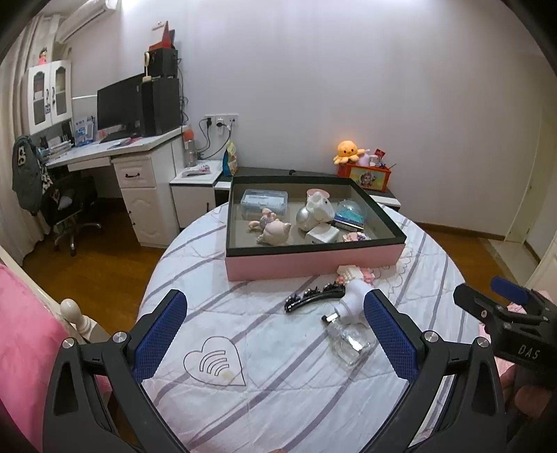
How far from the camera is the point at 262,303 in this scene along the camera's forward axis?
0.261 meters

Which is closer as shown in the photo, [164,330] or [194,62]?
[164,330]

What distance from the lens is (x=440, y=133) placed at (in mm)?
1189

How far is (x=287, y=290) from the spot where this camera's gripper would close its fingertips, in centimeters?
15.9

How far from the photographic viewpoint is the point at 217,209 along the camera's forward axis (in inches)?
17.26

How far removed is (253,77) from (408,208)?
1594 millimetres

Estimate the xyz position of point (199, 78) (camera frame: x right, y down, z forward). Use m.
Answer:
(-0.506, -1.035, 1.149)

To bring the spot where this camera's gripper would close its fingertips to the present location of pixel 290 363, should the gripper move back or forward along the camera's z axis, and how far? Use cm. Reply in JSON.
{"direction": "forward", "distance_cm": 6.6}

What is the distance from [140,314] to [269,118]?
4.551 feet

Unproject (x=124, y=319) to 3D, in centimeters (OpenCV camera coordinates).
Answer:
(-79.5, 48.1, 87.1)

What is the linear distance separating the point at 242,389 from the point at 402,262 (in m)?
0.322

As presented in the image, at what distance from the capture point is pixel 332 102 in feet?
3.978

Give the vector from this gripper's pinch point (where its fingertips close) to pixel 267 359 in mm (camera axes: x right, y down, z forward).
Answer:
(-6, 104, 69)

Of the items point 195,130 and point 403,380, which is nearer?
point 403,380

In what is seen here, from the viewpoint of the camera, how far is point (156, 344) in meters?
0.070

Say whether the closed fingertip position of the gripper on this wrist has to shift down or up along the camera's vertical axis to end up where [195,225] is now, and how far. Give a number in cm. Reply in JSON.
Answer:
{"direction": "up", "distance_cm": 4.1}

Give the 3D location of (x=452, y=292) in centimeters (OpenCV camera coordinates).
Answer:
(31.3, 11.0, 26.4)

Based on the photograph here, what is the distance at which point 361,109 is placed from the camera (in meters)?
1.213

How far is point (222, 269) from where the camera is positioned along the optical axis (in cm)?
30.6

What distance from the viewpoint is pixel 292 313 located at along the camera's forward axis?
25.1 cm

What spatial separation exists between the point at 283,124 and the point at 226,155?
0.435m

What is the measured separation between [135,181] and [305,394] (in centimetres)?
127.8

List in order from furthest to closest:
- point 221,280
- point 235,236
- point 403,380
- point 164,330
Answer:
point 235,236 > point 221,280 > point 403,380 > point 164,330

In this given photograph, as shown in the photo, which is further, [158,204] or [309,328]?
[158,204]

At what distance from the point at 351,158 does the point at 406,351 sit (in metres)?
1.341

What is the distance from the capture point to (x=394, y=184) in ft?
4.913

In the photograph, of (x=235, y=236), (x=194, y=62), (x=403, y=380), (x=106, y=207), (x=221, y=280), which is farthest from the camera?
(x=106, y=207)
